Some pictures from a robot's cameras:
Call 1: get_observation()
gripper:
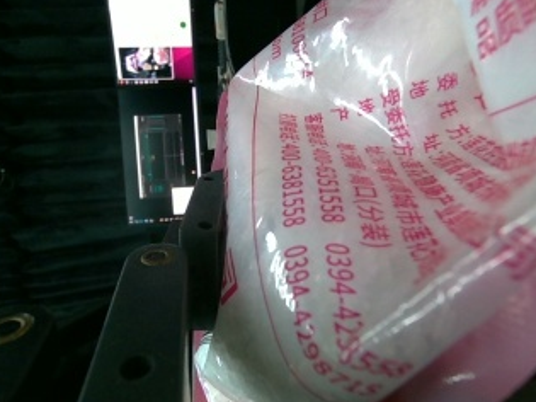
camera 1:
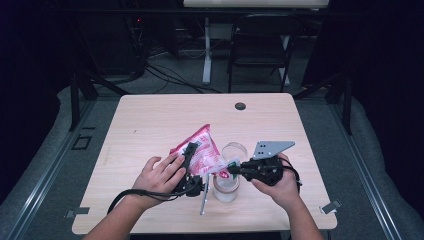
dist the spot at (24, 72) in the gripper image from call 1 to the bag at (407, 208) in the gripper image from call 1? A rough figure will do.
Close to 3.3 metres.

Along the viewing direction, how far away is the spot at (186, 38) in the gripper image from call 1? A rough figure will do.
Roughly 2.4 metres.

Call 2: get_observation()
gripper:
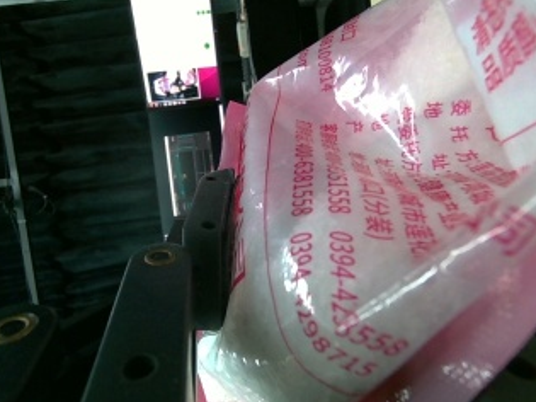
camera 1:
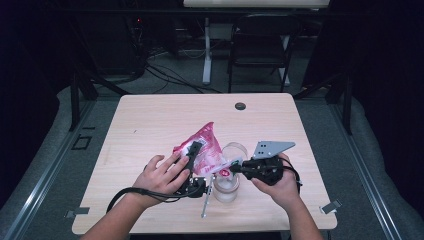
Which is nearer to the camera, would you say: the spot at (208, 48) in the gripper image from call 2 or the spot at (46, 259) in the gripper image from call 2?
The spot at (208, 48) in the gripper image from call 2.

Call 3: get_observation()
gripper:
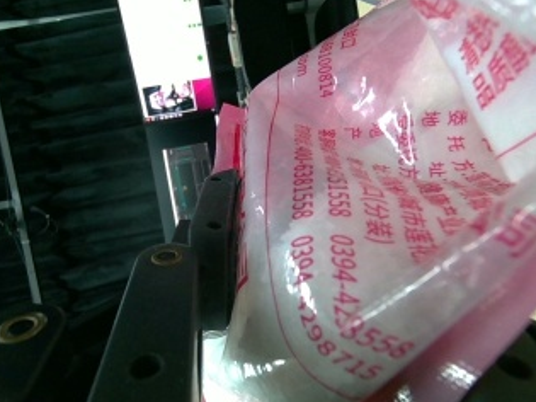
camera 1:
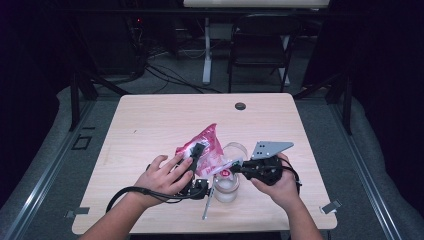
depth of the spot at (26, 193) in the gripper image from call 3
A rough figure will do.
It's 2.9 metres away.

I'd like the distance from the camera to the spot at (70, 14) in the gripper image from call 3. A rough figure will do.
Close to 2.7 metres.

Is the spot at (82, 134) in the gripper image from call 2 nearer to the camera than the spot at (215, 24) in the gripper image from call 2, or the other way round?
Going with the spot at (215, 24) in the gripper image from call 2.

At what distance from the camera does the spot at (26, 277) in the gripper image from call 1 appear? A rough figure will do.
Looks like 2.9 metres.

